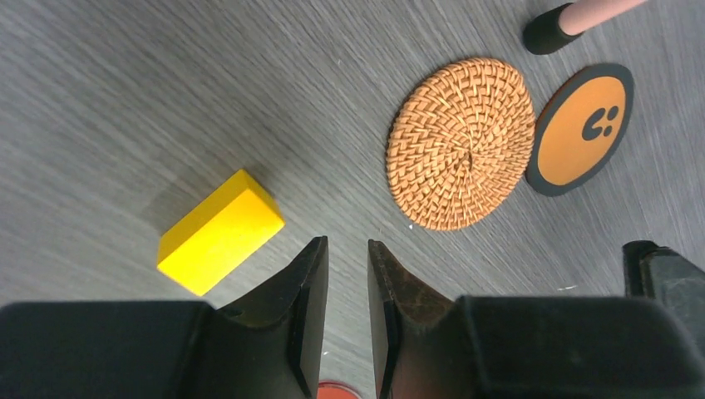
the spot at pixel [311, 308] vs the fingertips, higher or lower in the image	lower
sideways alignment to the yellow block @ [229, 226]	0.048 meters left
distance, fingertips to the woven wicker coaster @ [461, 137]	0.096 meters
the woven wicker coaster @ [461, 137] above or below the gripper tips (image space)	above
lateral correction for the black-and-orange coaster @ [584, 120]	0.154 meters right
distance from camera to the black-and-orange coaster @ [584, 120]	0.231 meters
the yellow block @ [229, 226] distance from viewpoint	0.148 meters
